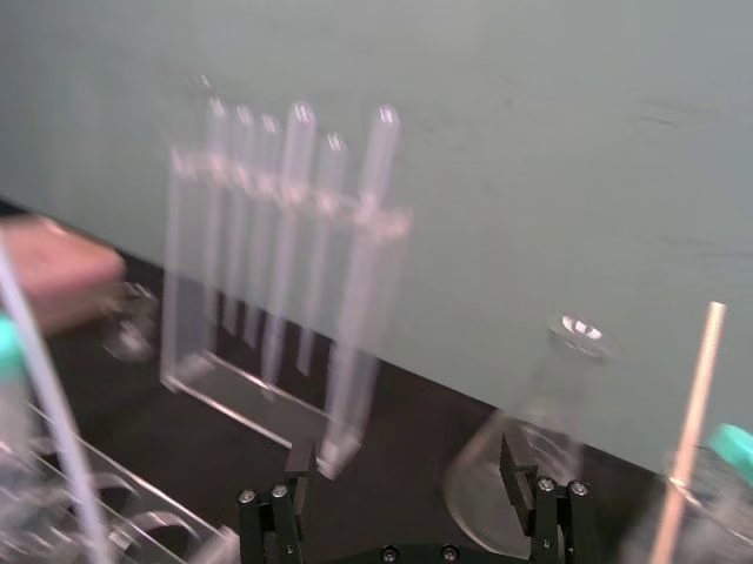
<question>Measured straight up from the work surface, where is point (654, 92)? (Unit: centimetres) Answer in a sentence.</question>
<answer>Its height is 30.2 cm.</answer>
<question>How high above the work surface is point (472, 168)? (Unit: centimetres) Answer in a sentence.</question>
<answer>Its height is 16.8 cm.</answer>
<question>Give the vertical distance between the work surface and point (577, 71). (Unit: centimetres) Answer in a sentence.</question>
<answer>Its height is 30.9 cm.</answer>
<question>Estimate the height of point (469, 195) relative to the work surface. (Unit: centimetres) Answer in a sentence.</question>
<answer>It's 13.3 cm up.</answer>
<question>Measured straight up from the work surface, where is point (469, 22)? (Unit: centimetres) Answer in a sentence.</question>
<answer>Its height is 34.3 cm.</answer>
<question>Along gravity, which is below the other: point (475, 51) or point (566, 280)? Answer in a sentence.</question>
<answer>It's point (566, 280).</answer>
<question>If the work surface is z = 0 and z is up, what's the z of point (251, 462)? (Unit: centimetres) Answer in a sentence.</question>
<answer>Its height is 0.0 cm.</answer>
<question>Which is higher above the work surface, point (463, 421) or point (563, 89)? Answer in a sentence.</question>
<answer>It's point (563, 89).</answer>
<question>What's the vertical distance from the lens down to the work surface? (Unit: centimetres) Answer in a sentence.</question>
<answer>It's 25.9 cm up.</answer>
